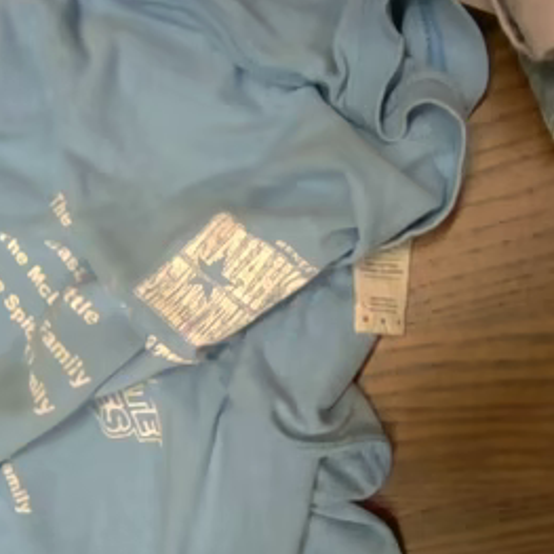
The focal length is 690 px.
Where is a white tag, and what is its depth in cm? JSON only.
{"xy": [382, 272], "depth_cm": 28.5}
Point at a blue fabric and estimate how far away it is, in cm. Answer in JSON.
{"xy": [53, 399], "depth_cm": 34.1}
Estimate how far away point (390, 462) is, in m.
0.291
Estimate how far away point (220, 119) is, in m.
0.302
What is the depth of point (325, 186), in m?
0.271
